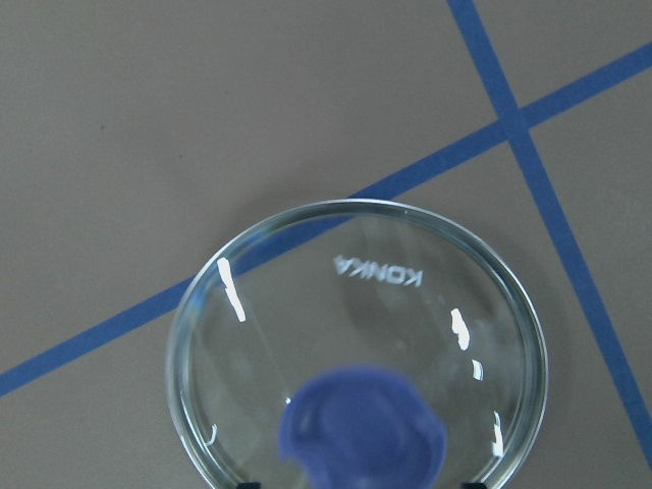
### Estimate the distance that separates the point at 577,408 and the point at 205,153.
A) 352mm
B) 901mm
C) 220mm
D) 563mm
C

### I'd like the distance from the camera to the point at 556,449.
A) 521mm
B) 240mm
B

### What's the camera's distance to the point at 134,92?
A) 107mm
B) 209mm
B

